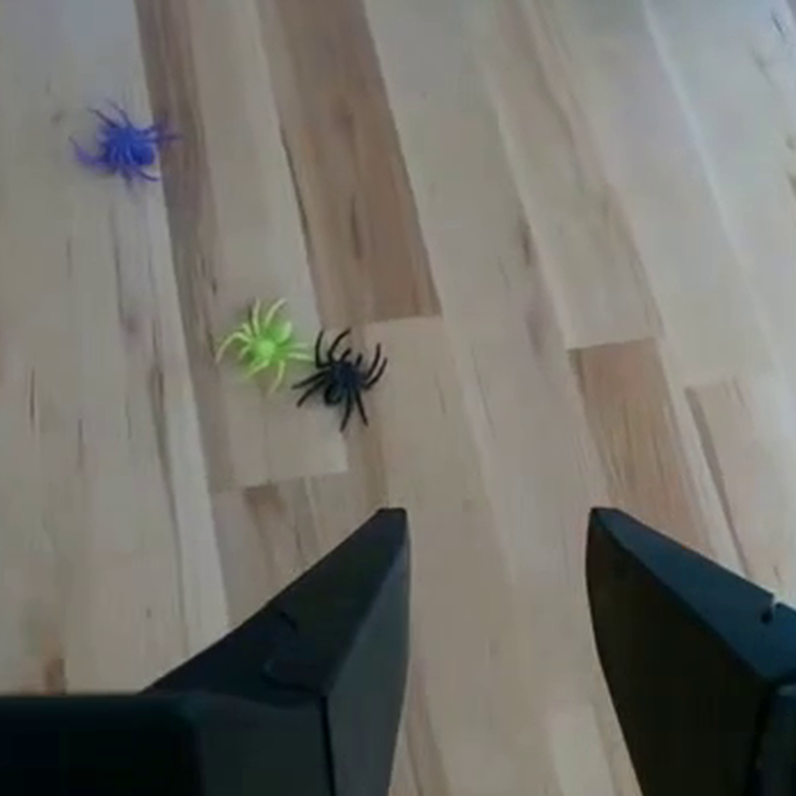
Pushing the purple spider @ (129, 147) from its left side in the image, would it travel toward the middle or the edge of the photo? the middle
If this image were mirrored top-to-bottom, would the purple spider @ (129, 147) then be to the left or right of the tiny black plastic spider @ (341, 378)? left
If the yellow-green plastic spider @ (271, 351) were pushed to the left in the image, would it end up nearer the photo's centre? no
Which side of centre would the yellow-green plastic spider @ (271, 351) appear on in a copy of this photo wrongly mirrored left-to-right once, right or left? right
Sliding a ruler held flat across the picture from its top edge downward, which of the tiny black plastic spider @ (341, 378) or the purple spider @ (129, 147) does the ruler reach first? the purple spider
